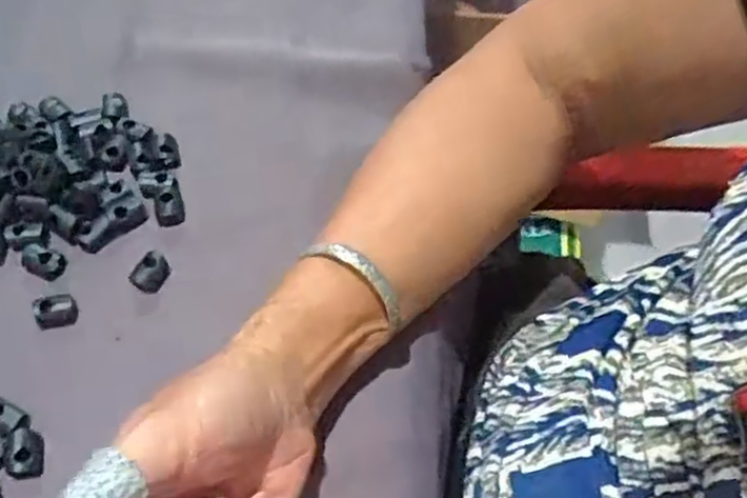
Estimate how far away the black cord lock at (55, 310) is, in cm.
36.3
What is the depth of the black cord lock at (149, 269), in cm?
36.9
